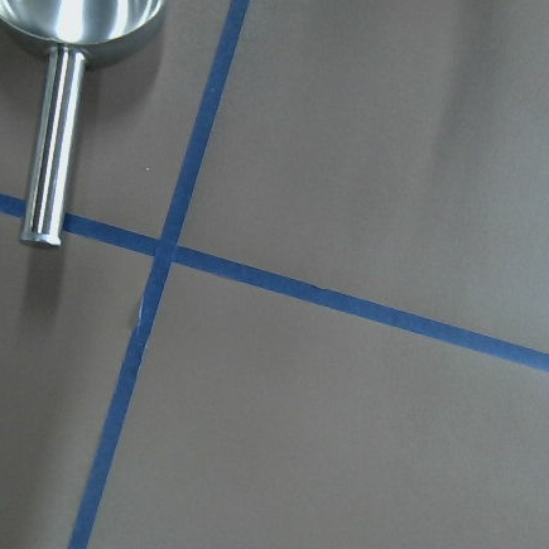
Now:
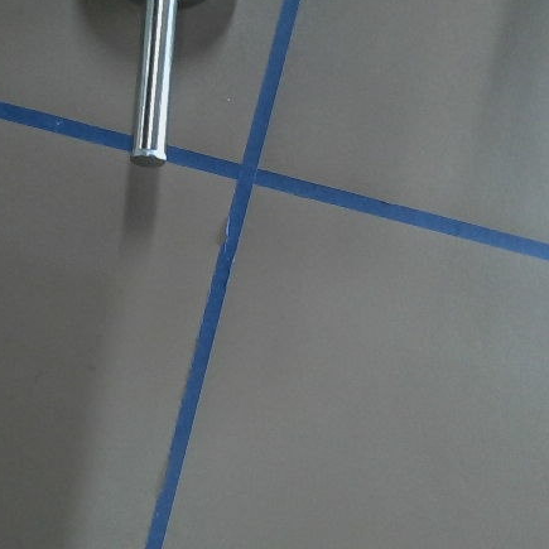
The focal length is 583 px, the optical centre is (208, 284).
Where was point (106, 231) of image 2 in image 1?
[3, 310]
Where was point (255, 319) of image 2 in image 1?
[168, 413]
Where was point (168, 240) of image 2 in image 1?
[73, 322]
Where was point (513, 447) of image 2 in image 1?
out of view
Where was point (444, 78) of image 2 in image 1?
[385, 154]
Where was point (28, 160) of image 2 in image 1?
out of view
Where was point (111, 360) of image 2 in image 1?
[2, 456]
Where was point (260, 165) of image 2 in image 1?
[180, 242]
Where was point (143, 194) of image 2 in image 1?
[47, 270]
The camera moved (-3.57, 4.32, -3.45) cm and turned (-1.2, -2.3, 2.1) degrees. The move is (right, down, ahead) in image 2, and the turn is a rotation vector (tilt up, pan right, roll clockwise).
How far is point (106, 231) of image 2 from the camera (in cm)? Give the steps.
Match in image 1: (3, 310)
Lens distortion: small
Corrected for the turn = (3, 310) rotated by (1.2, 2.3, -2.1) degrees = (30, 304)
Parallax in x = 30 - 106 = -76 px
Pixels from centre = 30 - 208 = -178 px
Depth = (focal length × move right - pixels from centre × move ahead) / parallax = (583 × (-3.57) - (-178) × (-3.45)) / (-76) = (-2081.31 - 614.1) / (-76) = -2695.41 / (-76) = 35.5 cm
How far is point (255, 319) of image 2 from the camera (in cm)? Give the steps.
Match in image 1: (168, 413)
Lens distortion: small
Corrected for the turn = (168, 413) rotated by (1.2, 2.3, -2.1) degrees = (196, 401)
Parallax in y = 401 - 319 = 82 px
Pixels from centre = 401 - 284 = 117 px
Depth = (focal length × move down - pixels from centre × move ahead) / parallax = (583 × 4.32 - 117 × (-3.45)) / 82 = (2518.56 - (-403.65)) / 82 = 2922.21 / 82 = 35.6 cm
